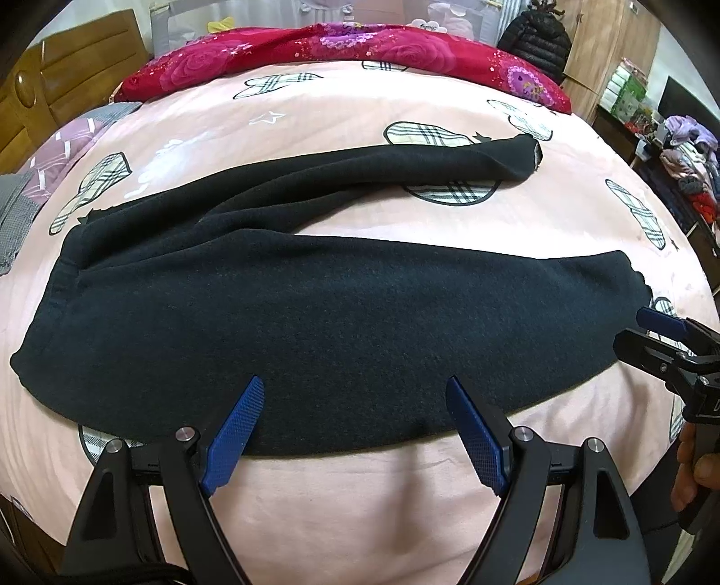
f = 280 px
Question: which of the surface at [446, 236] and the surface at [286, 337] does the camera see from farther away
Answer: the surface at [446, 236]

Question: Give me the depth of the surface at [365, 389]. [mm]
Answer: 157 mm

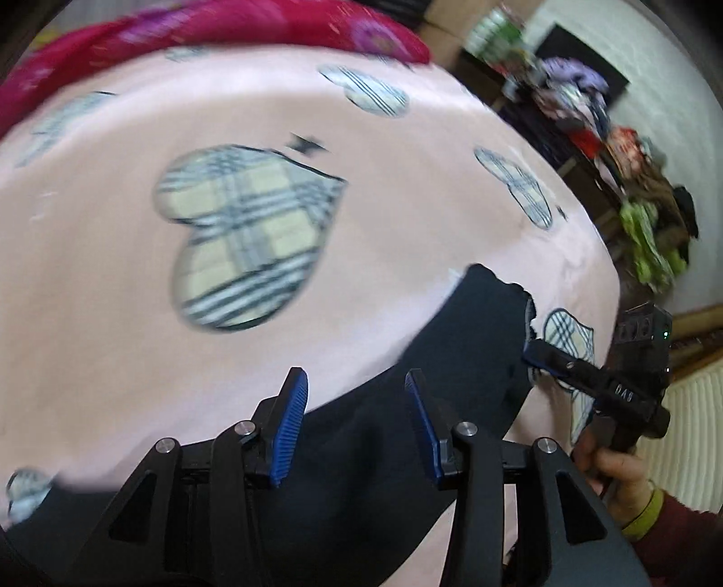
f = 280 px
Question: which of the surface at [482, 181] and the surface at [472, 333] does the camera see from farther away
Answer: the surface at [482, 181]

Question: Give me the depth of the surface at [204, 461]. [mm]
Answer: 63 mm

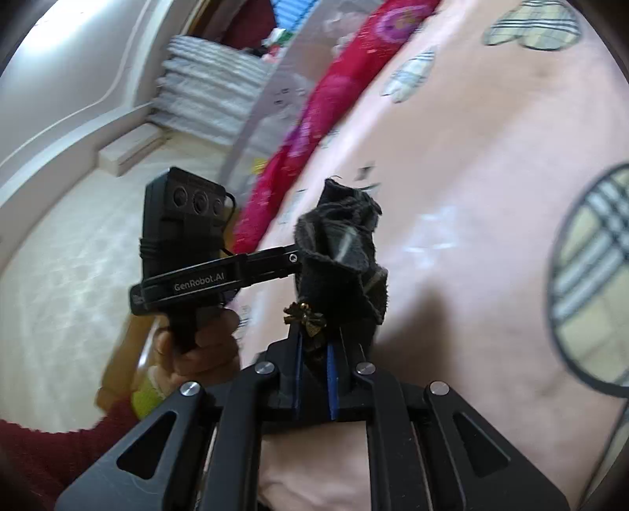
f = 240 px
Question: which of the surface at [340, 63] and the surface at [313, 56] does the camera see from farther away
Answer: the surface at [313, 56]

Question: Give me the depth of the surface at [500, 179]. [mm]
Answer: 150 mm

